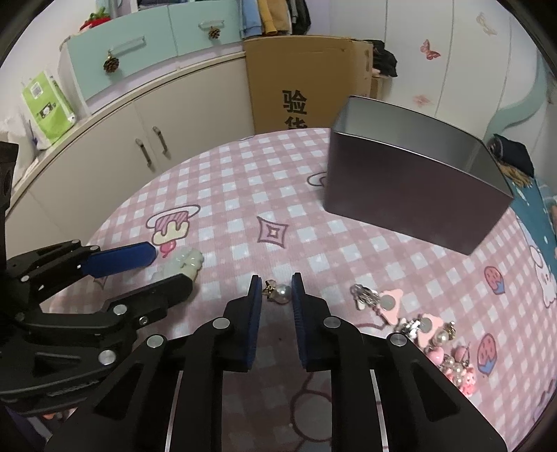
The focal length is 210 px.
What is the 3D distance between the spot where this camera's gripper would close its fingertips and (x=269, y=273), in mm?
14

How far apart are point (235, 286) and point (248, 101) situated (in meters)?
0.937

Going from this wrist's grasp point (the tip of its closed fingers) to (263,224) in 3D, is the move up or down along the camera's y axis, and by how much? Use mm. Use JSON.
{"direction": "up", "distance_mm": 42}

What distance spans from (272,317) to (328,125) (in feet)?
2.617

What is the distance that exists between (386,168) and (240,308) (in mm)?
113

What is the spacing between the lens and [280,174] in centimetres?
20.0

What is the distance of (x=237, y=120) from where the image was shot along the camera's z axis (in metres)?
0.840

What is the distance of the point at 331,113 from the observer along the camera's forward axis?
69.3 cm

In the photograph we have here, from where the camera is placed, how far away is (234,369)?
6.7 centimetres

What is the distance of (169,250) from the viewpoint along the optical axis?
0.509 feet

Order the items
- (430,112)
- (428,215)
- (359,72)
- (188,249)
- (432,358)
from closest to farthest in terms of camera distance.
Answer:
(432,358), (428,215), (188,249), (359,72), (430,112)

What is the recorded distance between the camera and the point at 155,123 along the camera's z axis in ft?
1.760

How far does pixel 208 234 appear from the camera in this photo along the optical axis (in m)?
0.163

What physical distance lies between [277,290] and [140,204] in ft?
0.560

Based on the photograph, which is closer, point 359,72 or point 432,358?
point 432,358

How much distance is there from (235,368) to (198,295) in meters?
0.075

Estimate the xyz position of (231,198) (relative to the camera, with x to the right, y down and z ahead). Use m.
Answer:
(-0.037, -0.029, 0.185)

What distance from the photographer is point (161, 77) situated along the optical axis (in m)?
0.545

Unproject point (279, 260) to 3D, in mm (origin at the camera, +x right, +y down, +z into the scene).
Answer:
(3, 20, 143)

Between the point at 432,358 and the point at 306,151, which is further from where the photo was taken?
the point at 306,151

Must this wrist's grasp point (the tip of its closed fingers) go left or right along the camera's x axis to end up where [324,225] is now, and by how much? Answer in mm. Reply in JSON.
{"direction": "right", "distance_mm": 36}

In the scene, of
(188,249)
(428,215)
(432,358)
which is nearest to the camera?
(432,358)

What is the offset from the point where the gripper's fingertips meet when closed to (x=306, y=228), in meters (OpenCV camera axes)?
(0.023, -0.038, 0.028)

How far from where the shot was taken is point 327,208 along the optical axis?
0.538 feet

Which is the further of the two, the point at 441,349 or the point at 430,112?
the point at 430,112

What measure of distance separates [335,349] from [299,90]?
2.751 feet

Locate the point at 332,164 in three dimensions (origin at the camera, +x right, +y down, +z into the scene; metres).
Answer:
(0.038, -0.044, 0.132)
